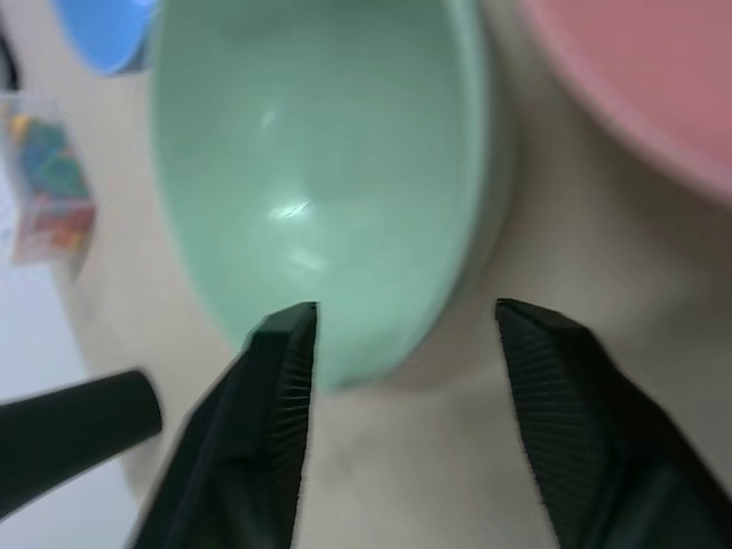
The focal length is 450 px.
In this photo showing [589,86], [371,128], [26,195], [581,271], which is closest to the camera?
[589,86]

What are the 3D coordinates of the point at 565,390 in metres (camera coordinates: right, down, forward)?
(0.031, 0.018, 0.070)

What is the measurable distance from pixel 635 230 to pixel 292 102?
0.401ft

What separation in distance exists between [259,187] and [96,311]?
0.379 m

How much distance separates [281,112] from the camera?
170 millimetres

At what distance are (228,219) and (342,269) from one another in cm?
4.9

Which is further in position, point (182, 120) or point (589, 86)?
point (182, 120)

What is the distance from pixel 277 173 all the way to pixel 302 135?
18mm

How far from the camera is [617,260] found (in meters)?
0.115

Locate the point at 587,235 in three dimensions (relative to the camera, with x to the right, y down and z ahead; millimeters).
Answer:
(58, -11, 118)

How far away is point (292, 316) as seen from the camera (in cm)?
9.1

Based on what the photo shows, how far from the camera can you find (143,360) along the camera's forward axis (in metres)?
0.406

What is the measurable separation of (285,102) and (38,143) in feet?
1.089

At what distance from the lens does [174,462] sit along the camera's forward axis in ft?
0.210

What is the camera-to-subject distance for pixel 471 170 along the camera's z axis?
8.0 centimetres

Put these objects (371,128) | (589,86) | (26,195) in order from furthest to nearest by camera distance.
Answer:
(26,195) > (371,128) > (589,86)

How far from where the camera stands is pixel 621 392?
0.067m

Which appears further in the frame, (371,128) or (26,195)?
(26,195)

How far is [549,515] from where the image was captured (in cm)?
7.7

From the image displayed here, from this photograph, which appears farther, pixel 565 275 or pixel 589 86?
pixel 565 275

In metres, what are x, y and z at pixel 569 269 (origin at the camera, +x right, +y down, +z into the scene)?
(0.055, -0.002, 0.123)

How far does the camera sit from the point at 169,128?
0.158 meters

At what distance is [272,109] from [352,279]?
71 mm
